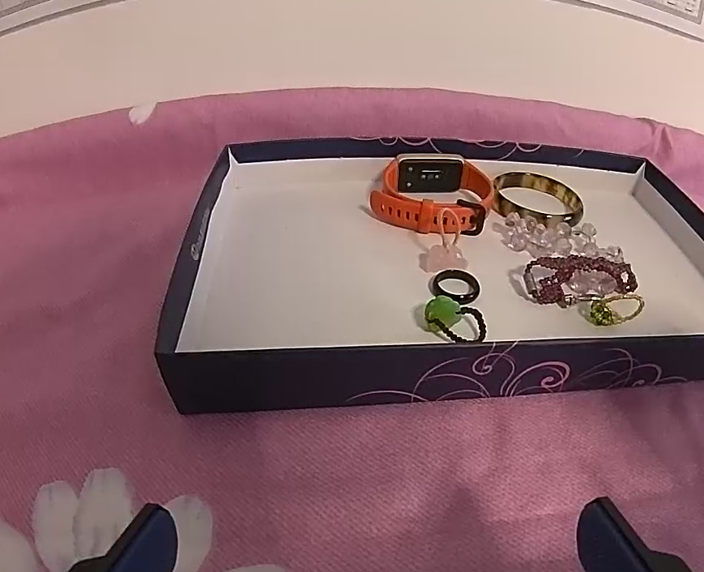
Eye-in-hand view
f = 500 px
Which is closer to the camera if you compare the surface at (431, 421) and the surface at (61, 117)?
Should be the surface at (431, 421).

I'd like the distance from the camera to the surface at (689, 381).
Estimated at 18.8cm.

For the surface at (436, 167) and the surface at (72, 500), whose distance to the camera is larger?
The surface at (436, 167) is further.

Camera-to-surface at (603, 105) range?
Its depth is about 38.0cm.

